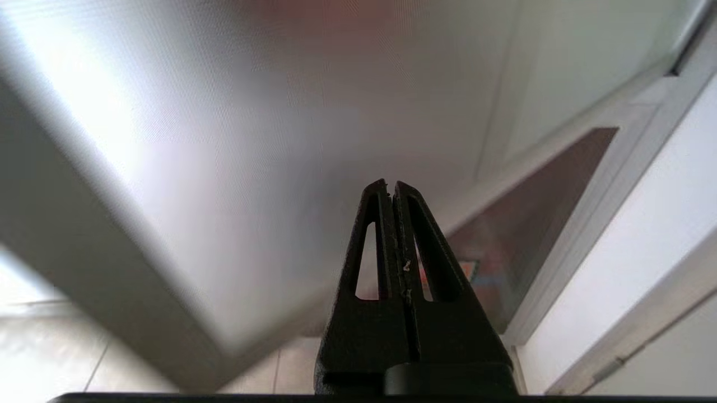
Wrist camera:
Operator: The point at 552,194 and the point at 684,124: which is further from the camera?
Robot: The more distant is the point at 552,194.
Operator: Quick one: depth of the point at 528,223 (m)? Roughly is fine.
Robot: Approximately 0.64 m.
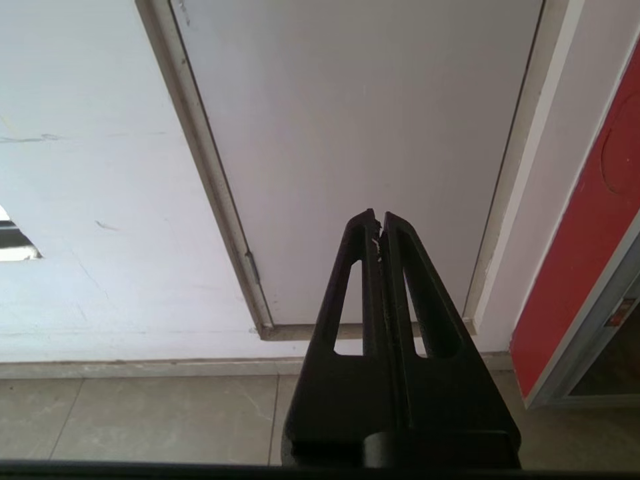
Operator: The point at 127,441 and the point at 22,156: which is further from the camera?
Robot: The more distant is the point at 127,441.
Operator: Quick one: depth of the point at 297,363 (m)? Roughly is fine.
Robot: Approximately 1.23 m.
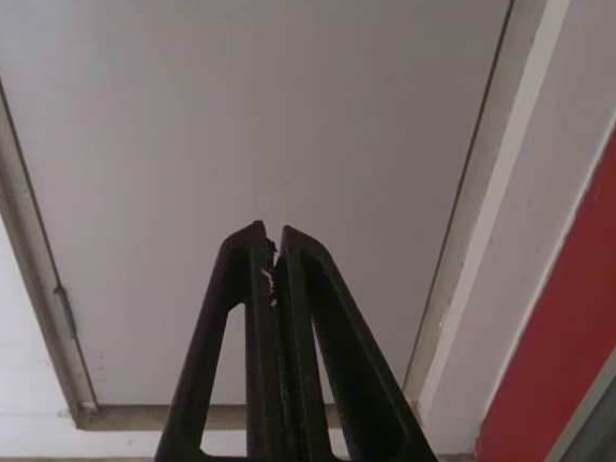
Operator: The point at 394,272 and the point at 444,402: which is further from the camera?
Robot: The more distant is the point at 444,402.
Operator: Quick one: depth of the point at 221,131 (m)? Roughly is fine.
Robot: Approximately 0.77 m.
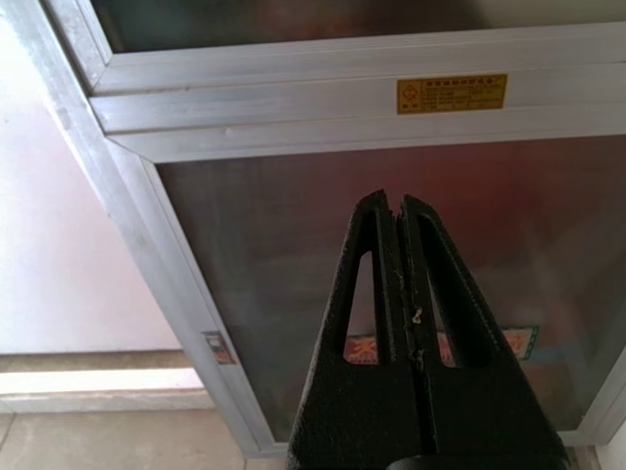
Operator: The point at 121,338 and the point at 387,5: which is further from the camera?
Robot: The more distant is the point at 121,338.
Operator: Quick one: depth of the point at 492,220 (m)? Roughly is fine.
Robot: Approximately 0.53 m.
